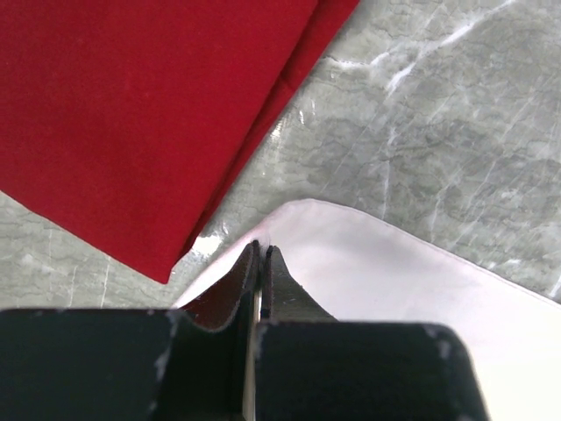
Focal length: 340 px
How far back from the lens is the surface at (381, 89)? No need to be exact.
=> 0.20m
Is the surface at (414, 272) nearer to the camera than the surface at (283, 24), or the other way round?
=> the surface at (283, 24)
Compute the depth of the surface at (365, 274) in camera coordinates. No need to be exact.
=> 0.22m
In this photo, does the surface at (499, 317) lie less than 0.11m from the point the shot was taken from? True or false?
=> false
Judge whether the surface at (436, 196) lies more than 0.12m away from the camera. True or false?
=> true
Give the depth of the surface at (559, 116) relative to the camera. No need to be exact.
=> 0.20m
